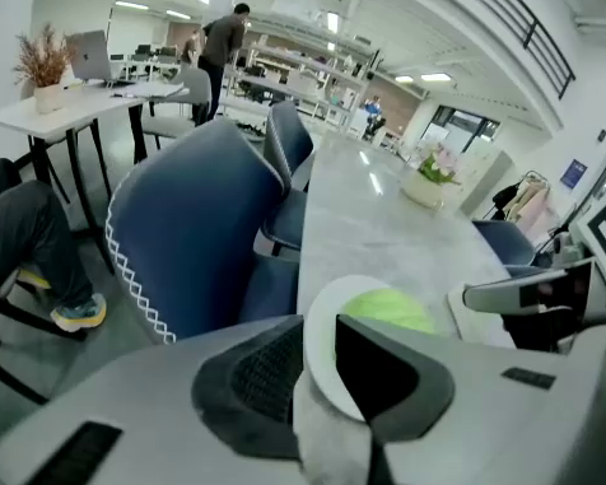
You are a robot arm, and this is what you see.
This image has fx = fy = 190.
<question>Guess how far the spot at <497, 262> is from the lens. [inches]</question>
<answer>18.3</answer>
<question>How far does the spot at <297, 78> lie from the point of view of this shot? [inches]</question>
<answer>72.9</answer>
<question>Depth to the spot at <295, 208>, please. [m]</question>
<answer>0.875</answer>
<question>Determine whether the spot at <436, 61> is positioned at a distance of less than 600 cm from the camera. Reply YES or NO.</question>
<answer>YES.</answer>
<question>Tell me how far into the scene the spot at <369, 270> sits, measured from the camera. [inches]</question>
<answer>10.7</answer>
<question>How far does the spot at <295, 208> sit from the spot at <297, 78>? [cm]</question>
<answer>203.8</answer>
